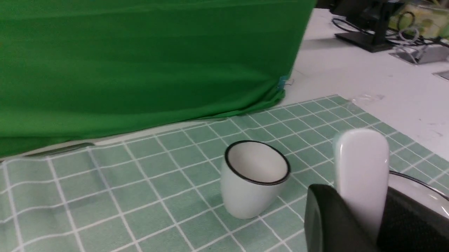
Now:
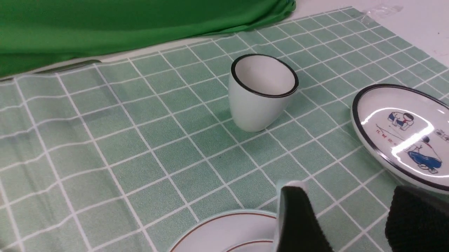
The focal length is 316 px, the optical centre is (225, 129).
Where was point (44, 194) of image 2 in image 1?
out of view
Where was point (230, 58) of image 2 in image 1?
[223, 142]
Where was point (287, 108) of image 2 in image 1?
[279, 193]
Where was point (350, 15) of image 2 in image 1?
[337, 102]
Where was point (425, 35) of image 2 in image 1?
[408, 120]
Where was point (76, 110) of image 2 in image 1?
[62, 197]
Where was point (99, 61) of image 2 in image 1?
[93, 144]
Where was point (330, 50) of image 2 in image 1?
[319, 135]
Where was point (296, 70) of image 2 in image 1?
[287, 153]
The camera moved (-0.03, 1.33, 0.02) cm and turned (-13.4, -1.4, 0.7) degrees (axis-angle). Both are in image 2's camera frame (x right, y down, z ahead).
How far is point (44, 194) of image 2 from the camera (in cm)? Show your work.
Same point in image 1: out of view, so can't triangulate
Depth ≈ 29.0 cm
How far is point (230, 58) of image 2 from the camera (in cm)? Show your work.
Same point in image 1: (223, 142)
Lens distortion: small
With the camera's turn undone = (223, 142) rotated by (13.4, 1.4, -0.7) degrees = (230, 67)
Shift in y = 67 − 58 = 9 px, too small to triangulate
Depth ≈ 49.1 cm
